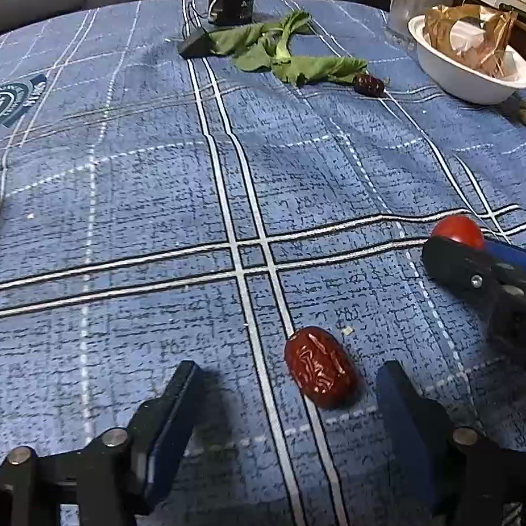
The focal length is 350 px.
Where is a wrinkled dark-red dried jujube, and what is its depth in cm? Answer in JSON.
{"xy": [321, 374], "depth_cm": 11.7}
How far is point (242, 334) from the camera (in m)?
0.137
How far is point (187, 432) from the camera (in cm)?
9.2
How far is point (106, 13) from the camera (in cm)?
36.9
